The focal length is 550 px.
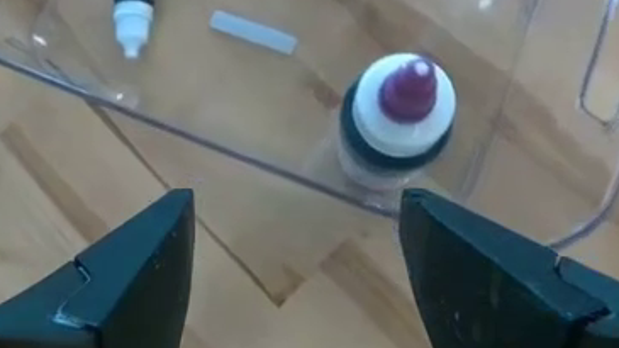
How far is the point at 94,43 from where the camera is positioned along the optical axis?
0.881 ft

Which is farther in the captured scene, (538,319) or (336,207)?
(336,207)

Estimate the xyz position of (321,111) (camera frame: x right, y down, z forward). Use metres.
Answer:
(0.005, -0.030, 0.260)

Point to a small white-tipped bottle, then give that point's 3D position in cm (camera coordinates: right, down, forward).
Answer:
[133,2], at (-8.3, -8.1, 25.0)

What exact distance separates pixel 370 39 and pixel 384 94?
0.403 ft

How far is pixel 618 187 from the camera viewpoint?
0.25m

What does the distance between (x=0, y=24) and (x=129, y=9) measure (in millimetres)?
81

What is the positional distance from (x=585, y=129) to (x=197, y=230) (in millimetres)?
179

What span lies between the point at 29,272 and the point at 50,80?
0.308ft

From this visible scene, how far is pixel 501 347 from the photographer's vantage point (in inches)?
3.04

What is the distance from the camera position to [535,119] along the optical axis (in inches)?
10.08

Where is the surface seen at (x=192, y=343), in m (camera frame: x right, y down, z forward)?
(-0.052, 0.074, 0.248)

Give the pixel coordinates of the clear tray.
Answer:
(224, 112)

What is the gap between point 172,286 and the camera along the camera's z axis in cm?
8.8

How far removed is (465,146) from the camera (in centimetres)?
25.6

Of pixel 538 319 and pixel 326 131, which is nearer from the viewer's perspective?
pixel 538 319

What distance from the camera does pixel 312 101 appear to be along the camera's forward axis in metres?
0.26

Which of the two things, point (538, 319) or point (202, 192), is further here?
point (202, 192)

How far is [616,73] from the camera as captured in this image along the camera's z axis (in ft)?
0.84
